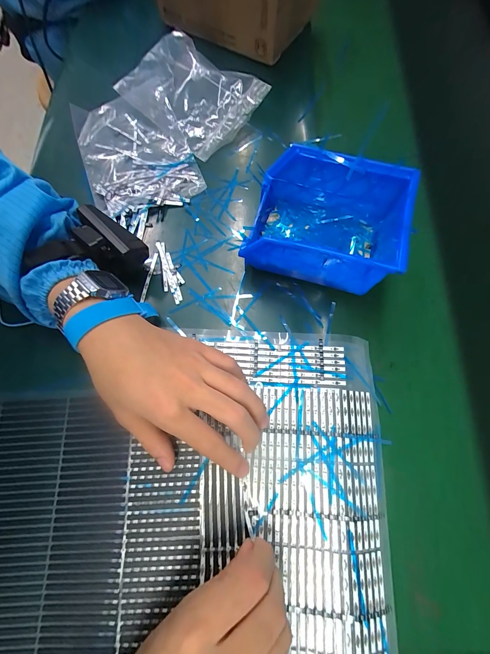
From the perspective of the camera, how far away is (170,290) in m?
0.297

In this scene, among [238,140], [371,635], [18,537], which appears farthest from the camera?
[238,140]

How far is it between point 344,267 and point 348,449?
15.9 centimetres

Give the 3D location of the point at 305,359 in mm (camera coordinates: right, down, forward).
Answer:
(58, 32, 267)

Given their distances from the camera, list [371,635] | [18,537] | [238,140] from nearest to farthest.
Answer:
[371,635], [18,537], [238,140]

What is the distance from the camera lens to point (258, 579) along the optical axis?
17.4 cm

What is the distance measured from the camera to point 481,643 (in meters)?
0.217

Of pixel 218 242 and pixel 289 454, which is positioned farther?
pixel 218 242

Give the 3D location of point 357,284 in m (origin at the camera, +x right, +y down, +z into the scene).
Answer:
(0.110, -0.042, 0.269)

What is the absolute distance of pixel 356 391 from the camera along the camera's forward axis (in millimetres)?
257

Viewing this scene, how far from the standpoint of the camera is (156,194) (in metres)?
0.319

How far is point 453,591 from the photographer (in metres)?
0.223

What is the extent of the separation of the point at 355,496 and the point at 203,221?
1.030ft

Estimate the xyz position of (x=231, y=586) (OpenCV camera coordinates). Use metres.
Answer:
(-0.008, 0.160, 0.170)

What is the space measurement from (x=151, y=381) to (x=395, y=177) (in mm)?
282

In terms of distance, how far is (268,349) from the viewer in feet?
0.895

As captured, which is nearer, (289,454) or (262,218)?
(289,454)

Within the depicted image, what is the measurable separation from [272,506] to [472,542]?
17.3cm

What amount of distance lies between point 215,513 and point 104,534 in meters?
0.092

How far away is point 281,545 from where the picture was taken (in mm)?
224

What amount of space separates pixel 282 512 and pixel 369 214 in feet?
0.984

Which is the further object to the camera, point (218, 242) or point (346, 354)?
point (218, 242)

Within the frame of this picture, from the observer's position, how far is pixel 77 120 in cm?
36.2
